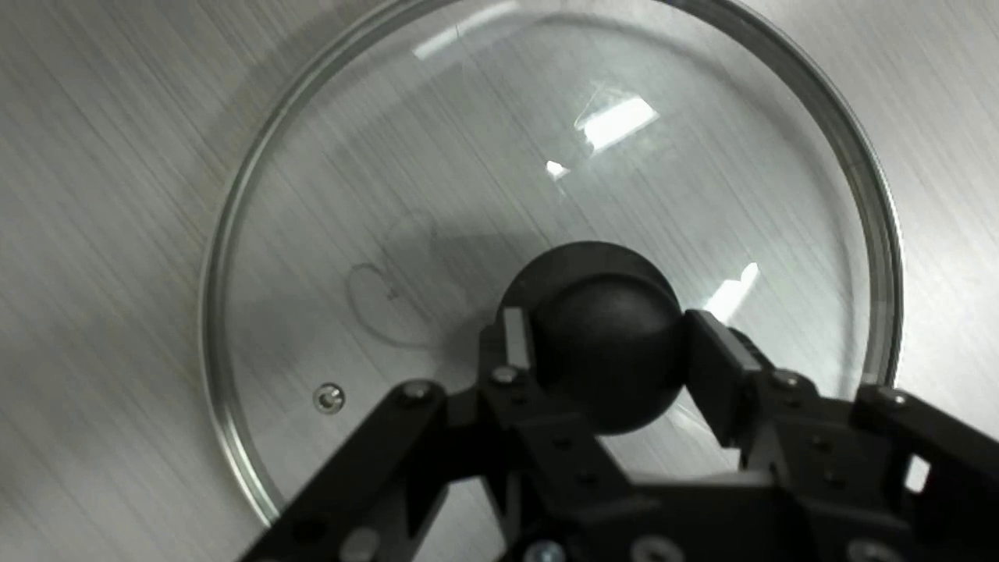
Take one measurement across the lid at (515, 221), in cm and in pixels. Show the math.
True size: about 25.1 cm
Opposite edges: (203, 288), (869, 145)
Size in the image = sqrt((869 - 203)^2 + (288 - 145)^2) = 681 px
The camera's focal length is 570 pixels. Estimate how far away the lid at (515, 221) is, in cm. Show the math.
Distance from the camera = focal length * true size / size in the image = 570 * 25.1 / 681 = 21.0 cm
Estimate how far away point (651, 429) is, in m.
0.222
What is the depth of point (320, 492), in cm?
9.1
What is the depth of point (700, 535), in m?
0.085
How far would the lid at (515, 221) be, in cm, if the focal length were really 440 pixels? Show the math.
Distance from the camera = focal length * true size / size in the image = 440 * 25.1 / 681 = 16.2 cm
